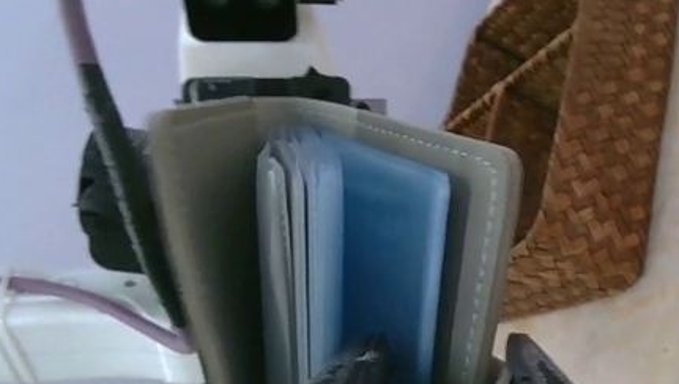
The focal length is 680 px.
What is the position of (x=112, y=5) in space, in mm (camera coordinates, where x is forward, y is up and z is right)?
(829, 204, -245)

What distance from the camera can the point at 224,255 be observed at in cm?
13.8

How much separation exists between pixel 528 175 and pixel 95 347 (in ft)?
0.987

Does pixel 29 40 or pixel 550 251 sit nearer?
pixel 550 251

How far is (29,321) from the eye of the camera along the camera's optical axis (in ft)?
1.253

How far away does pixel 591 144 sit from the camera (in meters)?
0.391

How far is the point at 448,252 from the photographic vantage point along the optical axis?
0.124 m

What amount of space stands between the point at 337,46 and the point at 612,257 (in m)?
0.579

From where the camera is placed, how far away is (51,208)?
807 millimetres

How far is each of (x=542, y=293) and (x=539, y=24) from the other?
0.268 meters

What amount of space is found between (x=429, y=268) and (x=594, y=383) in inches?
12.14

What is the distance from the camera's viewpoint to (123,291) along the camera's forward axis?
387mm

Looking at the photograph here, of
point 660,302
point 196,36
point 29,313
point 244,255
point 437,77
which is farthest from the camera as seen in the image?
point 437,77

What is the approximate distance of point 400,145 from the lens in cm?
13.0

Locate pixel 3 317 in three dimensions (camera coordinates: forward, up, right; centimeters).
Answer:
(38.3, -6.6, -17.1)

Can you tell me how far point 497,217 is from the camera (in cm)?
11.7

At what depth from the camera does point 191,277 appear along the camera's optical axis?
0.134m

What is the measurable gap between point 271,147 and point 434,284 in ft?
0.138

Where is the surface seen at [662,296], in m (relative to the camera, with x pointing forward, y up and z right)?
(0.355, -0.058, 0.181)

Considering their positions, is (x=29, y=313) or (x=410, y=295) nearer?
(x=410, y=295)

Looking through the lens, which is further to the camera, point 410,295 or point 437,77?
point 437,77

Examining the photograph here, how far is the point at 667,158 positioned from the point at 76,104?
25.32 inches

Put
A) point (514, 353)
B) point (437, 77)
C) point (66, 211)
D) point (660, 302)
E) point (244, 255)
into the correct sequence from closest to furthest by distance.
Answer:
point (514, 353)
point (244, 255)
point (660, 302)
point (66, 211)
point (437, 77)
